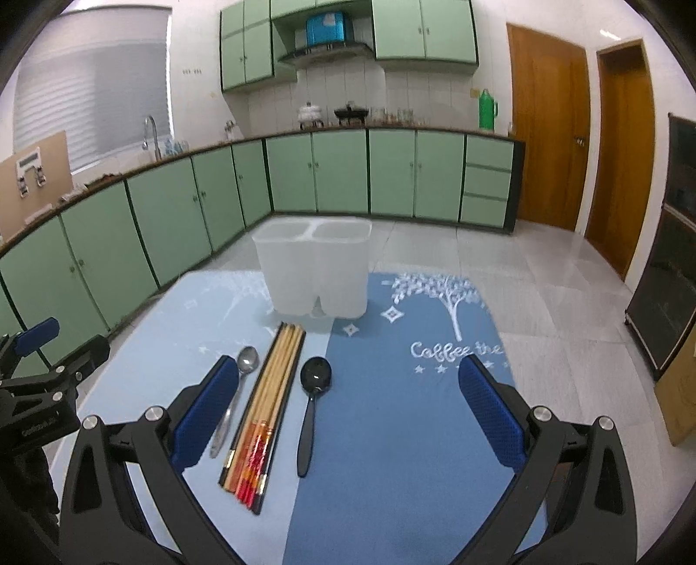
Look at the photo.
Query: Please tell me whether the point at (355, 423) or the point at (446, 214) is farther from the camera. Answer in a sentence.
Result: Of the two, the point at (355, 423) and the point at (446, 214), the farther is the point at (446, 214).
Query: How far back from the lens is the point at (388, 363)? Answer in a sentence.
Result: In this image, the depth of the point at (388, 363) is roughly 30 centimeters.
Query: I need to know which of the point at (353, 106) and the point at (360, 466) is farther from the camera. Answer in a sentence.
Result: Of the point at (353, 106) and the point at (360, 466), the one farther from the camera is the point at (353, 106).
